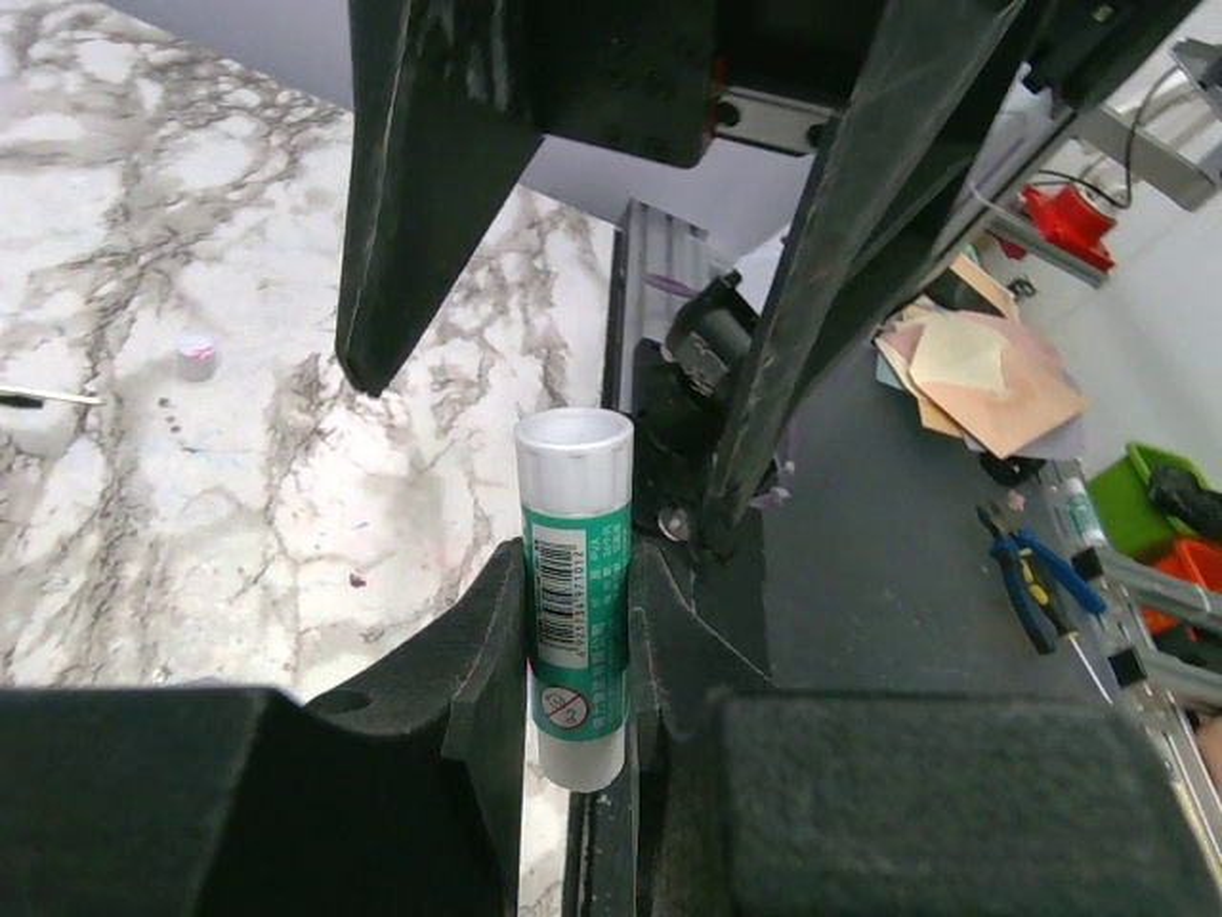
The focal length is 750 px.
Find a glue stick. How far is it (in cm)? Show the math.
Position in the image: (575, 449)
Edges: (529, 600), (625, 600)
Size in the image = 625 - 529 = 96 px
Real size: about 1.4 cm
Depth = focal length * real size / size in the image = 750 * 1.4 / 96 = 10.9 cm
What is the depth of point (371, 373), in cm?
13.2
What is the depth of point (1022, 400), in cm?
78.7
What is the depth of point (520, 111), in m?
0.158
